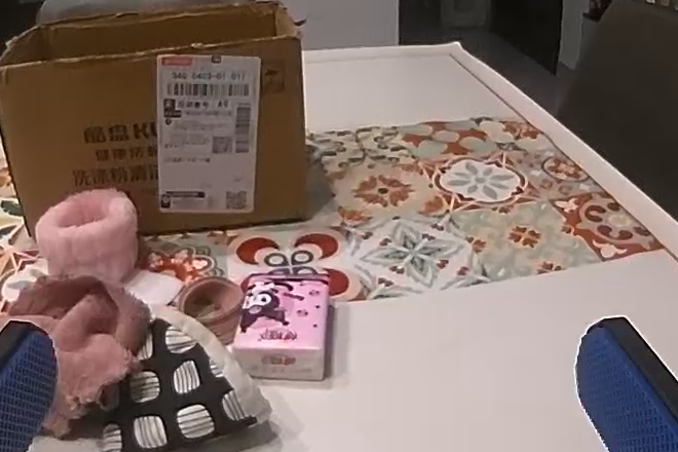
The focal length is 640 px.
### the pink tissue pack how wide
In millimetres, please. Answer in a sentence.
In reality, the pink tissue pack is 50mm wide.

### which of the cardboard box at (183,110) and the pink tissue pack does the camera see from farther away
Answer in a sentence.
Out of the cardboard box at (183,110) and the pink tissue pack, the one further from the camera is the cardboard box.

